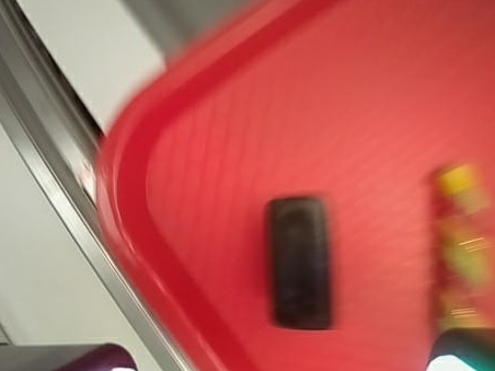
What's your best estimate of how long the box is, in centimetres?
6.2 centimeters
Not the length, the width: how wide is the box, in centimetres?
2.8 centimeters
